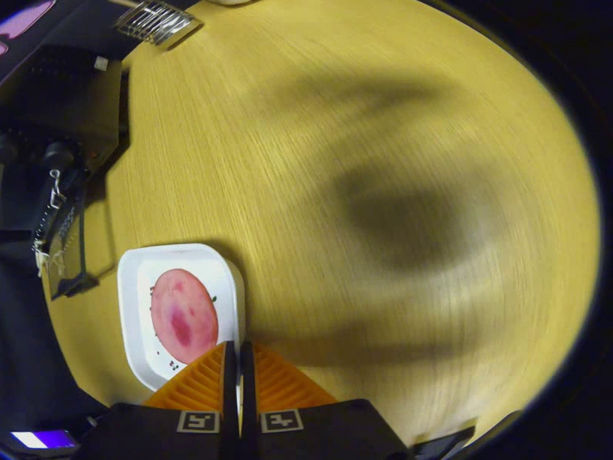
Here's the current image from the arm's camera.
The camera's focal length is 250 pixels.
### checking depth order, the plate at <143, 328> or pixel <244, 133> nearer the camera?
Pixel <244, 133>.

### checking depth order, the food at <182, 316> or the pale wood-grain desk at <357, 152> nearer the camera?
The pale wood-grain desk.

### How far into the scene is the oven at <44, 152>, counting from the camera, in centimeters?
13.4cm.

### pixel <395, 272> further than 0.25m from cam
Nope.

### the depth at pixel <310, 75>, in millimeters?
144mm.

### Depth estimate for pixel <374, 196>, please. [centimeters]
13.6cm.

